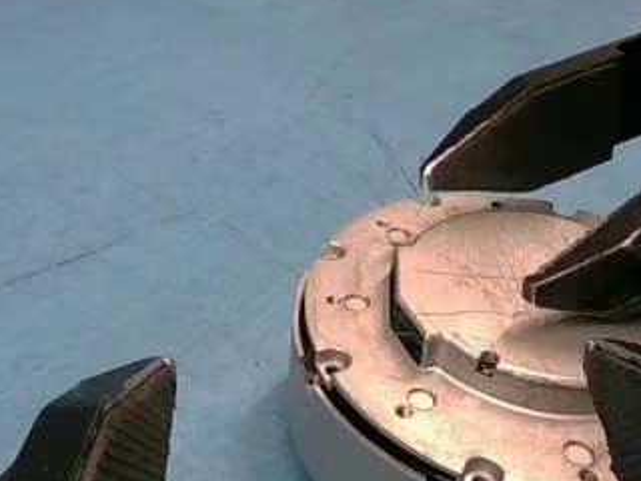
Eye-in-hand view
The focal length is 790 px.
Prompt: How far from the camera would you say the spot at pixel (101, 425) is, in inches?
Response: Its depth is about 3.2 in.

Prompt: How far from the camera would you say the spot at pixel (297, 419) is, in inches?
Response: Its depth is about 6.1 in.

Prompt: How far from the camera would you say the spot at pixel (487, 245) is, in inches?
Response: Its depth is about 6.4 in.

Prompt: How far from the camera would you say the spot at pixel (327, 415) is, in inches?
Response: Its depth is about 5.6 in.

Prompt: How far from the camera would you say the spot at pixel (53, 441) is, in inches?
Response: Its depth is about 3.1 in.

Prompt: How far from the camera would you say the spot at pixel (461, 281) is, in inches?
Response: Its depth is about 6.0 in.

